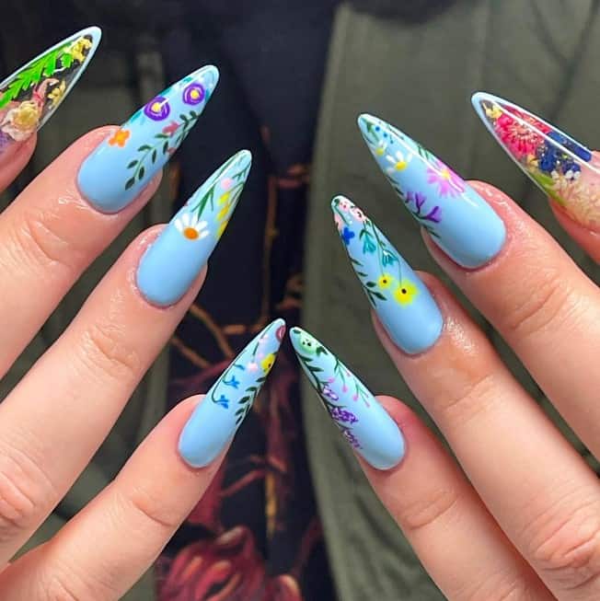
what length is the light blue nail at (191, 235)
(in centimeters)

2.9

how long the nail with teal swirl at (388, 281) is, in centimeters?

2.9

